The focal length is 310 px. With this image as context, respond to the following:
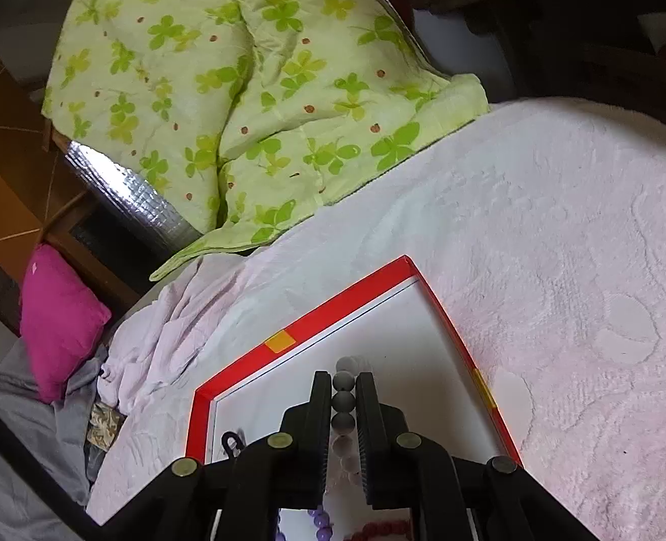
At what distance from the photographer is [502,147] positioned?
1.053 feet

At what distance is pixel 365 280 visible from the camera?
24.9 centimetres

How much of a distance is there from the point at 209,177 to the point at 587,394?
31.14 inches

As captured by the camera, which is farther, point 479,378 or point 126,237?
point 126,237

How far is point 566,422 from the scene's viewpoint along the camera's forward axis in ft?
0.389

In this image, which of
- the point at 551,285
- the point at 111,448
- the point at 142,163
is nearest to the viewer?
the point at 551,285

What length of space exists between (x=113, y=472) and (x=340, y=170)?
71.9 centimetres

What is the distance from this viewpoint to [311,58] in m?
0.585

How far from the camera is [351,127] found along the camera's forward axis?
1.865 feet

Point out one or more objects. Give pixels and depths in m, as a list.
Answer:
- pink blanket [586,272]: 0.165 m

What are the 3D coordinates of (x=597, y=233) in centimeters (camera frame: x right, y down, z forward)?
(20.4, -3.5, 17.5)

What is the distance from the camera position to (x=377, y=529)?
0.129m

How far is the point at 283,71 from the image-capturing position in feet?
1.996

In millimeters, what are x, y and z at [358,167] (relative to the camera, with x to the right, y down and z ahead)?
(41, -172, 499)

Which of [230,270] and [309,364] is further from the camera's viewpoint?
[230,270]

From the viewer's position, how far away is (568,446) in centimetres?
10.9

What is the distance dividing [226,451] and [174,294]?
0.328 m

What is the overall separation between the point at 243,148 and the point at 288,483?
716mm
